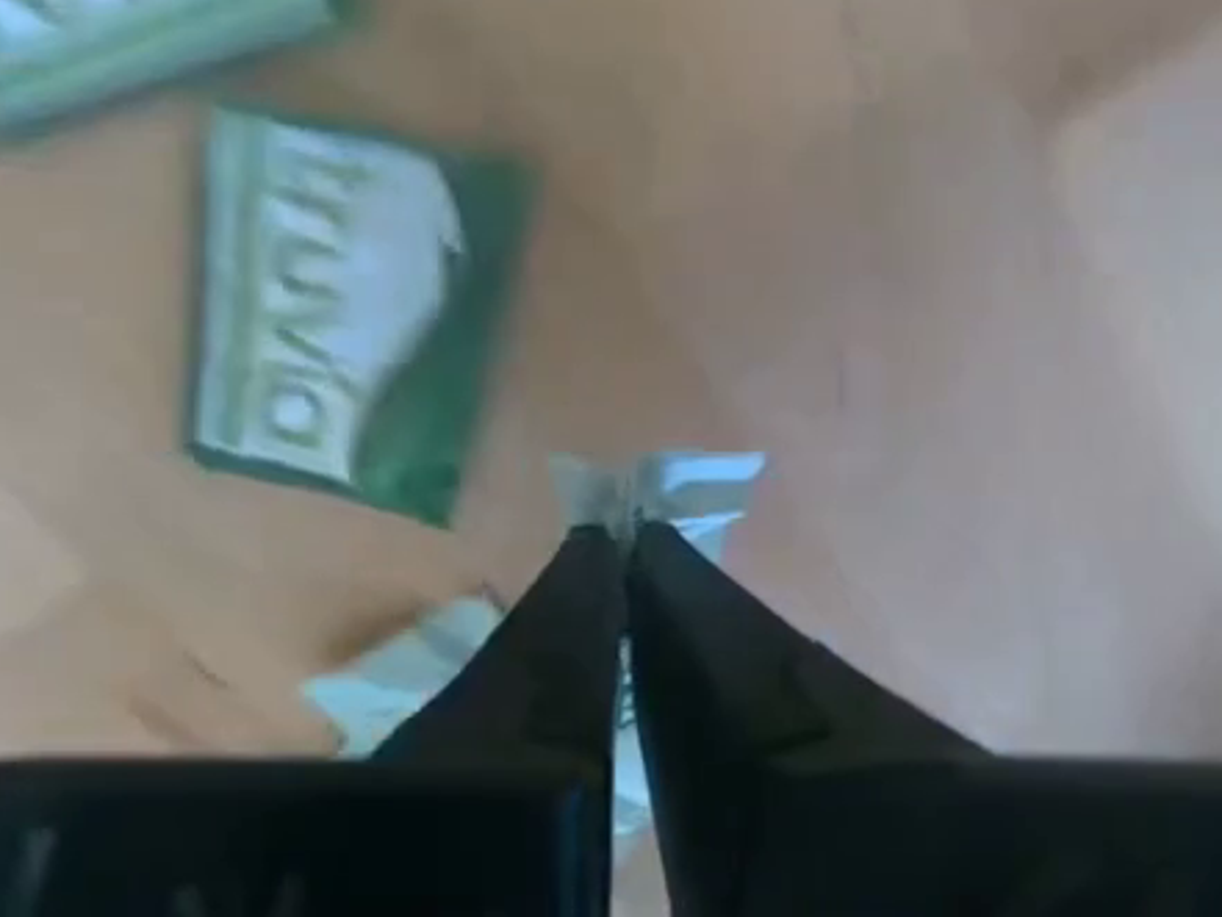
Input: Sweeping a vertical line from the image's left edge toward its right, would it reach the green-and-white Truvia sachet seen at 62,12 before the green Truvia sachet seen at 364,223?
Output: Yes.
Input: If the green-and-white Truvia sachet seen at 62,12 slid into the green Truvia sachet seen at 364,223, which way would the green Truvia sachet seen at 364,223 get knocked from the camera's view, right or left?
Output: Right.
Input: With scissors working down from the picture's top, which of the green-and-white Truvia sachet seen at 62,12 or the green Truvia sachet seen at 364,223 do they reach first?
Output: The green-and-white Truvia sachet.
